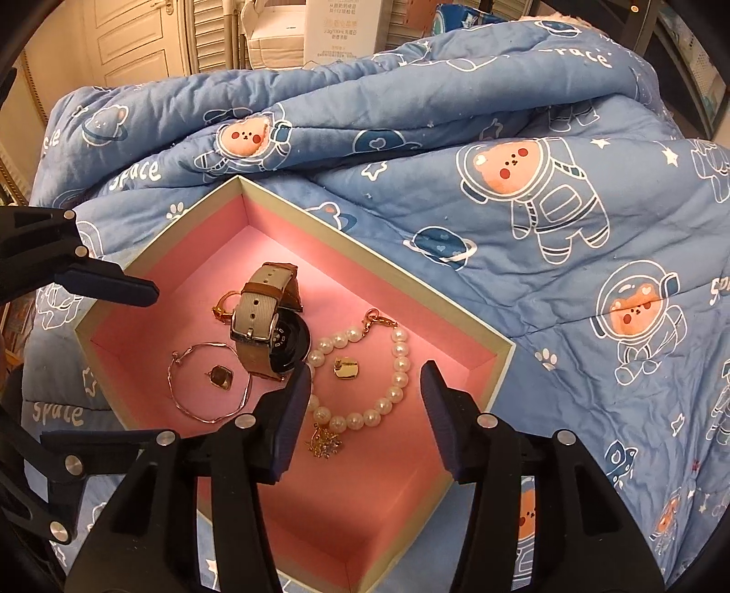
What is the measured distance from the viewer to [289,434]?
0.080 meters

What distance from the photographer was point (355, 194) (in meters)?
0.219

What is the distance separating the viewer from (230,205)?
6.81 inches

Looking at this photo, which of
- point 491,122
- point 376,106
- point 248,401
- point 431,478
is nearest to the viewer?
point 431,478

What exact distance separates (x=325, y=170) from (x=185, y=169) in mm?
125

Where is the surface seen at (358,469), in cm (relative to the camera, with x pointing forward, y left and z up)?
(13.3, 0.3, -9.6)

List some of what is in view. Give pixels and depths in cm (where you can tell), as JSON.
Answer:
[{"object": "gold charm", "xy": [325, 440], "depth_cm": 13.6}, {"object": "pink-lined box", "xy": [430, 319], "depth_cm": 15.6}, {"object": "blue bear-print quilt", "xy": [502, 136]}, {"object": "cupboard door", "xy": [132, 41]}, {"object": "dark square earring", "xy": [220, 376], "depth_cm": 14.2}, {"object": "gold square earring", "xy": [345, 367], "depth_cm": 15.9}]

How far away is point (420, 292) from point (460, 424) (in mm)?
81

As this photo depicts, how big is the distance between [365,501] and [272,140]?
250mm

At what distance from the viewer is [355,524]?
0.115m

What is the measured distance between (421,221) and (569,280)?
0.401 ft

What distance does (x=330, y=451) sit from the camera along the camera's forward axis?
0.443 feet

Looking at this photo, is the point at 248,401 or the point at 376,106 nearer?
the point at 248,401

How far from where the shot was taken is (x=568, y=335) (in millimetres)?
172

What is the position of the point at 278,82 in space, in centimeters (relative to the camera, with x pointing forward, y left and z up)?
(18.9, 7.6, 18.8)

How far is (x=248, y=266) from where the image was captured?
186 mm

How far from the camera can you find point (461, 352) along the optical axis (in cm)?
16.1

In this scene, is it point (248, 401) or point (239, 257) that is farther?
point (239, 257)
